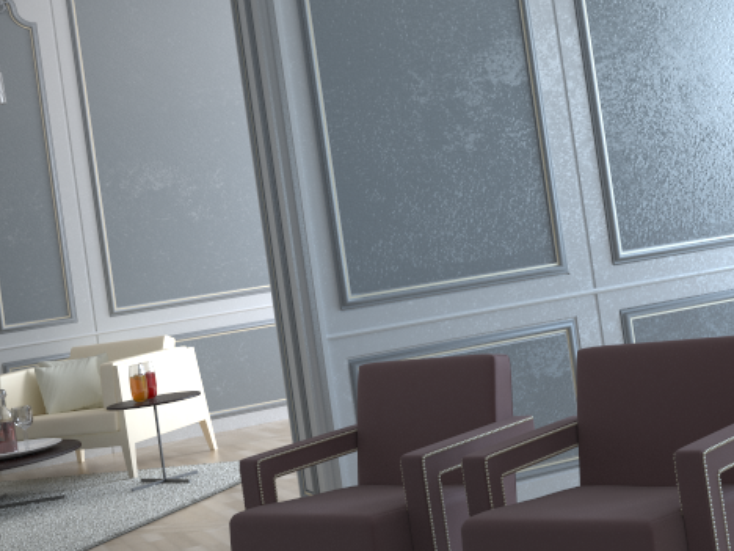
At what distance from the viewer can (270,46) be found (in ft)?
14.5

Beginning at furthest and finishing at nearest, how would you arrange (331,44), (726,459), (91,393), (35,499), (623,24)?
1. (91,393)
2. (35,499)
3. (623,24)
4. (331,44)
5. (726,459)

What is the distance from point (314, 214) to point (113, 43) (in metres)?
3.84

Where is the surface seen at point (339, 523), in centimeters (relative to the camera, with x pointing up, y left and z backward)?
(-54, 6, -308)

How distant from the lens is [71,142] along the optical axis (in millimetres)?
7807

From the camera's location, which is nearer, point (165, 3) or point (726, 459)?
point (726, 459)

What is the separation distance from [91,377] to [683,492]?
197 inches

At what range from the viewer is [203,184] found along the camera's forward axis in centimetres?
804

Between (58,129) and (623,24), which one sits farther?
(58,129)

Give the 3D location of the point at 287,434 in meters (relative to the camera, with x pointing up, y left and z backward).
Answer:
(-0.83, 0.41, -7.48)

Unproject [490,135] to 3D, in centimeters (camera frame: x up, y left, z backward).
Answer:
(47, -41, -465)

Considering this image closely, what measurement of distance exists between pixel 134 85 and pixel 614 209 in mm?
3908

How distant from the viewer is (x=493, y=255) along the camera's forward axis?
15.2 ft

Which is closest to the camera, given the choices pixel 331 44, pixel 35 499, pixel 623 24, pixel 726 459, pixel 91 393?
pixel 726 459

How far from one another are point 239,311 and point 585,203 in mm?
3667

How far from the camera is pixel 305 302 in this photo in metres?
4.43

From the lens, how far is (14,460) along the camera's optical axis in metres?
6.13

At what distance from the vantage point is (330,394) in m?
4.43

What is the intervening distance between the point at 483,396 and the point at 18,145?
4.93m

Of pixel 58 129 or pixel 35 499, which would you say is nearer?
pixel 35 499

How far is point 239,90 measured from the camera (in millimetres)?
8123

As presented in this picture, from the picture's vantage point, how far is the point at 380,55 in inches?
178

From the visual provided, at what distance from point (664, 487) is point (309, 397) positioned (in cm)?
169
